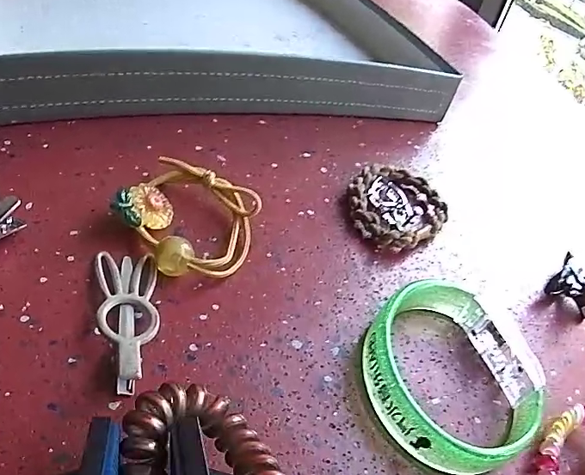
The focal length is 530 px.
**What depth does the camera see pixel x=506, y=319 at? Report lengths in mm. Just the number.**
225

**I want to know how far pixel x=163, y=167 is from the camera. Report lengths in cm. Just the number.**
22

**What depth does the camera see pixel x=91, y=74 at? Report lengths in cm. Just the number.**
21

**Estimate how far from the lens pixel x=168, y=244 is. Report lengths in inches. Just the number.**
7

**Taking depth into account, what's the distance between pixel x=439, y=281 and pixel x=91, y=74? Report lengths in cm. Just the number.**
17

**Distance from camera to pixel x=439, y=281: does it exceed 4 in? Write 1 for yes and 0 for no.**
1

